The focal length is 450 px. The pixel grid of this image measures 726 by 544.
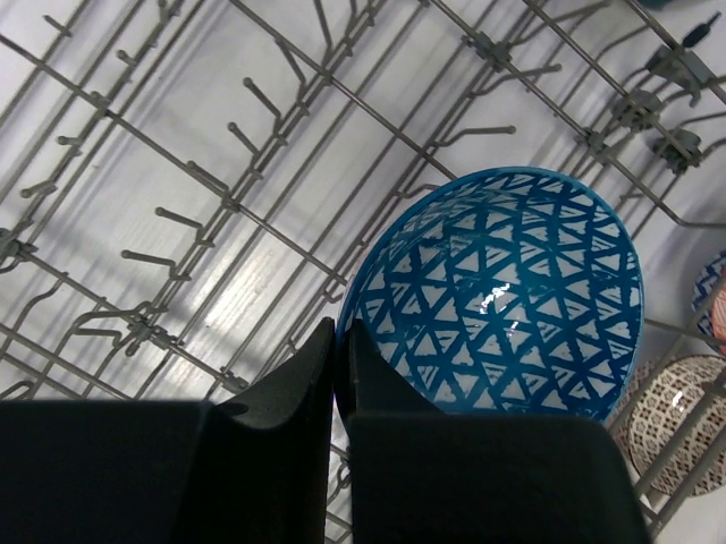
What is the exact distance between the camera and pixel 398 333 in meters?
0.18

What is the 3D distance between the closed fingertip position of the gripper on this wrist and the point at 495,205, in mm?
73

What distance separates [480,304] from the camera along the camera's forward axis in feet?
0.64

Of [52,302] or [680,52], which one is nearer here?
[680,52]

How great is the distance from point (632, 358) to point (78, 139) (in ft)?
1.18

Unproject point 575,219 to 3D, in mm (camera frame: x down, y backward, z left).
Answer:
(-20, -160, -78)

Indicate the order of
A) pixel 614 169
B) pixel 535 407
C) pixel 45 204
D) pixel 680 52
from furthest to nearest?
pixel 614 169 → pixel 45 204 → pixel 680 52 → pixel 535 407

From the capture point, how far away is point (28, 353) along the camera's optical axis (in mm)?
334

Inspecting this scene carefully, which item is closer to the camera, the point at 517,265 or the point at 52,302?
the point at 517,265

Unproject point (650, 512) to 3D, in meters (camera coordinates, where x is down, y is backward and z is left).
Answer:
(0.133, -0.245, -0.161)

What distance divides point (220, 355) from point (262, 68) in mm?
221

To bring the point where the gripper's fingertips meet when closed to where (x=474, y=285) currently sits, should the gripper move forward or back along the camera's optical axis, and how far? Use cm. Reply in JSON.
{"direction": "forward", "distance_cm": 4.3}

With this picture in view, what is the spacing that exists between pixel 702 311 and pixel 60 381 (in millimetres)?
486

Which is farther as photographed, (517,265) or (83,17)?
(83,17)

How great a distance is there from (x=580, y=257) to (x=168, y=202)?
0.930ft

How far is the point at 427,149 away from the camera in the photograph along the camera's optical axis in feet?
1.14

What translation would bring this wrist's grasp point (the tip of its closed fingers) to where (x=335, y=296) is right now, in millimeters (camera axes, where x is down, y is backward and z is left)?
(-1, -207, 15)

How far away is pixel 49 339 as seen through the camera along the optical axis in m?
0.33

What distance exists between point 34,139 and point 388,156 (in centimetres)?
25.3

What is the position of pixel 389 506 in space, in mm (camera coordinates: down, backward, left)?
(15, -29, -2)

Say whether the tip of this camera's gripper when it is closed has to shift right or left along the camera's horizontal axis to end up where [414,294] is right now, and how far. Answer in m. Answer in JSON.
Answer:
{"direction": "right", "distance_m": 0.028}

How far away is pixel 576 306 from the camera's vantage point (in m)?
0.18

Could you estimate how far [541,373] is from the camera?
0.19 m

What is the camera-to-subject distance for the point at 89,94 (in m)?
0.30

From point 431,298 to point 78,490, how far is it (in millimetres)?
167

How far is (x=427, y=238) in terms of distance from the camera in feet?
0.57

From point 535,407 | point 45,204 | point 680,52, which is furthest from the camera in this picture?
point 45,204
